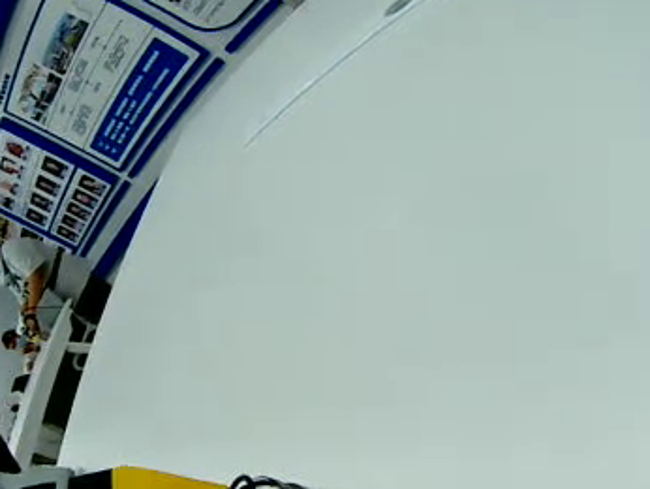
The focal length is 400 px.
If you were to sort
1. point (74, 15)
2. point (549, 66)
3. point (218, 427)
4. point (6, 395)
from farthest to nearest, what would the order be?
1. point (6, 395)
2. point (74, 15)
3. point (218, 427)
4. point (549, 66)

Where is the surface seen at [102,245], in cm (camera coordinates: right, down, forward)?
(-189.9, -6.2, 307.5)

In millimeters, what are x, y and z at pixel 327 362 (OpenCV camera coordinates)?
(2, 51, 169)

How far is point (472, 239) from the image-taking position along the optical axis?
0.490 ft

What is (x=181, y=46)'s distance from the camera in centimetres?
191.3

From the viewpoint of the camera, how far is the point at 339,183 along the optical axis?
0.250 meters

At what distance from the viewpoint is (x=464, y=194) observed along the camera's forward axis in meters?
0.166

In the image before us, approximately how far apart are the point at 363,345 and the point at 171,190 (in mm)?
635

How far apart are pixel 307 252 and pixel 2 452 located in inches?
19.32

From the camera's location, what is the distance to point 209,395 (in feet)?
0.740

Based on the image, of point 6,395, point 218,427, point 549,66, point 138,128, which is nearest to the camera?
point 549,66

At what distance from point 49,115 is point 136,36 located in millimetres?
869

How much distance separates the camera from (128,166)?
2.513m

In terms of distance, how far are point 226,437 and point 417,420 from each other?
4.63 inches

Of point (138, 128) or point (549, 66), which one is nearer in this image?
point (549, 66)

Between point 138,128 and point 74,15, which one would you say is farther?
point 138,128

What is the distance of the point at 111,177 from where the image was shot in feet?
8.422

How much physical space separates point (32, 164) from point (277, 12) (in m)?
2.065

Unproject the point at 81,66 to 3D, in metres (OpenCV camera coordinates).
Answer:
(-1.346, -1.154, 1.897)

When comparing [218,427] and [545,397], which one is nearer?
[545,397]

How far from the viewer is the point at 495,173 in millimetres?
159

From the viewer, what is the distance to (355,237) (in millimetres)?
206

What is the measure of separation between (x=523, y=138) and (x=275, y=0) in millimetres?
2054
